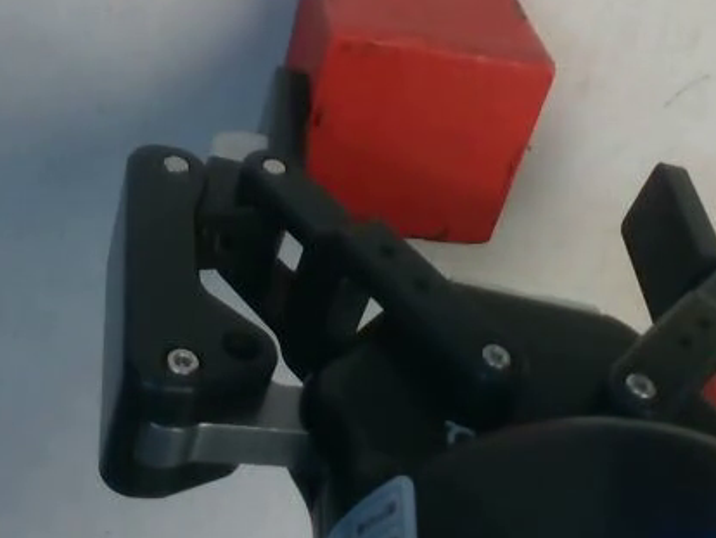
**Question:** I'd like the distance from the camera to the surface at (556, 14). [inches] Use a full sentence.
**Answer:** The surface at (556, 14) appears at a camera distance of 10.9 inches.

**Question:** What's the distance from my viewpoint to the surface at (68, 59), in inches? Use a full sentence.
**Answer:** In this image, the depth of the surface at (68, 59) is roughly 10.6 inches.

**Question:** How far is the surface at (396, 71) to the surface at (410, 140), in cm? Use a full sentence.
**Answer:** From the surface at (396, 71) to the surface at (410, 140) it is 1.7 centimetres.

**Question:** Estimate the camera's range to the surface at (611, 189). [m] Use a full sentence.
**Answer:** In camera coordinates, the surface at (611, 189) has a depth of 0.311 metres.

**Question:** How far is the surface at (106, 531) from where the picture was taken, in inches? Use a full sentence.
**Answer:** Relative to the camera, the surface at (106, 531) sits at a depth of 15.0 inches.

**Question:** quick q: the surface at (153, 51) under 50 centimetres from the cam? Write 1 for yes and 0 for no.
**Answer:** 1

